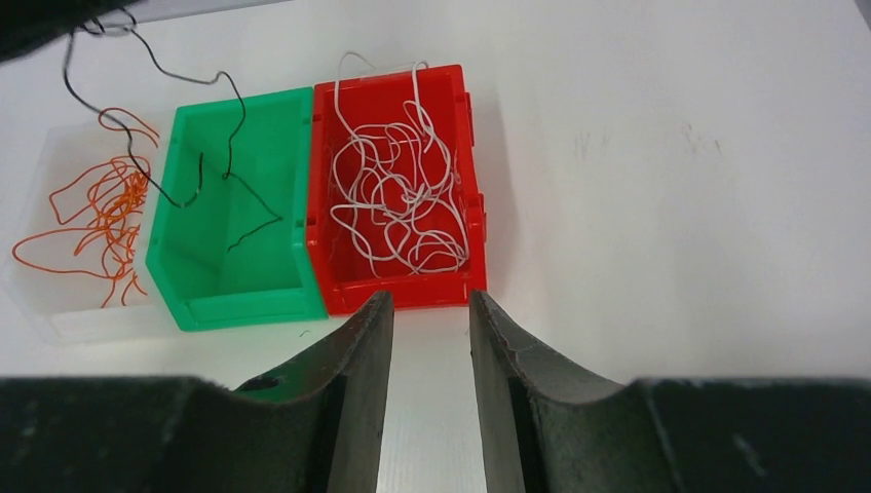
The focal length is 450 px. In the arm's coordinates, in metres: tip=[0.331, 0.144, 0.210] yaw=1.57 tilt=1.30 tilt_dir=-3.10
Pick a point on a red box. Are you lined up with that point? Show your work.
Red box: at (373, 97)
Where the gripper would land if it went straight down: (473, 376)
Error right in the picture ~ -0.066 m
Error up in the picture ~ 0.209 m
Picture right, in the arm's axes = (cos(yaw), sin(yaw)) = (cos(1.57), sin(1.57)) = (0.001, 1.000)
Picture up, in the arm's axes = (-sin(yaw), cos(yaw)) = (-1.000, 0.001)
Move = error right * picture right + error up * picture up = -0.066 * (0.001, 1.000) + 0.209 * (-1.000, 0.001) = (-0.209, -0.066) m
New position = tip + move = (0.331, 0.144) + (-0.209, -0.066) = (0.122, 0.078) m
Distance to move = sqrt((-0.209)**2 + (-0.066)**2) = 0.219 m
Lined up (within 0.02 m)? 0.219 >= 0.02, so no
